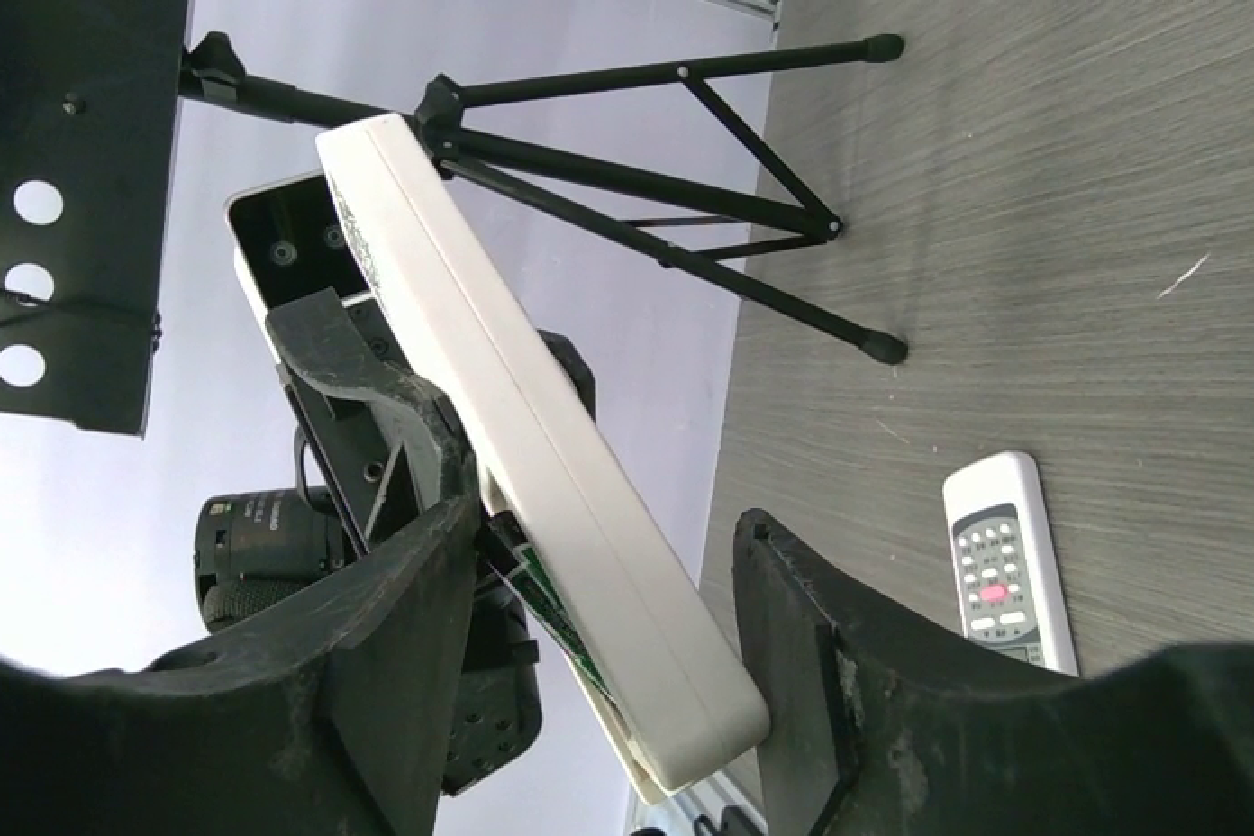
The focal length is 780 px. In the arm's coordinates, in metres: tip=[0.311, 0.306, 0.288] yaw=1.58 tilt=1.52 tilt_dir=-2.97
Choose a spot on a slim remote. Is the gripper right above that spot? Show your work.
Slim remote: pixel (1004, 559)
Spot straight below the gripper: (603, 522)
Gap right in the image ≈ -0.144 m (measured parallel to the ground, though from here the point appears right of the landing spot)
Gap up in the image ≈ 0.075 m (measured parallel to the ground, though from here the point appears below the landing spot)
Image right, in the arm's axes = (cos(yaw), sin(yaw)) = (cos(1.58), sin(1.58)) = (-0.009, 1.000)
Image up, in the arm's axes = (-sin(yaw), cos(yaw)) = (-1.000, -0.009)
Move = gap right × image right + gap up × image up = -0.144 × (-0.009, 1.000) + 0.075 × (-1.000, -0.009) = (-0.074, -0.145) m
New position = tip + move = (0.311, 0.306) + (-0.074, -0.145) = (0.237, 0.161) m
Length of the move = √((-0.074)² + (-0.145)²) = 0.163 m
Lined up (within 0.02 m)? 0.163 ≥ 0.02, so no
